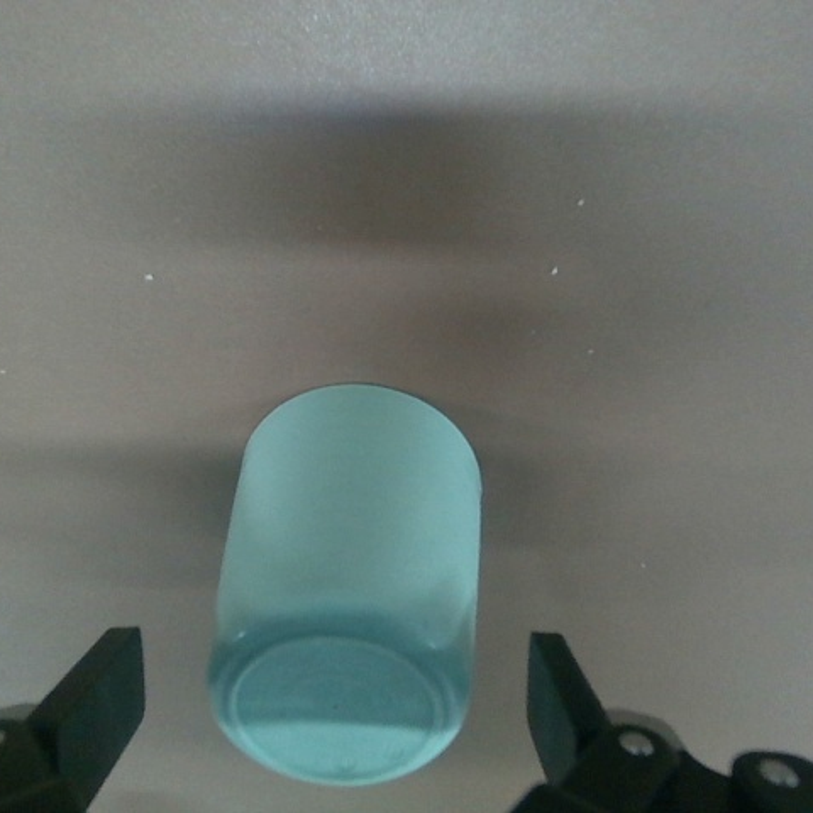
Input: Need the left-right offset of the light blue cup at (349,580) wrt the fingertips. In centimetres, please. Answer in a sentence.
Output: It's 0.3 cm right.
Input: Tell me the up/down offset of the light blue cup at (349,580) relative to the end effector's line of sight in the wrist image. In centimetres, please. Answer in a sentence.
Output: Shift 2.9 cm up to line up.
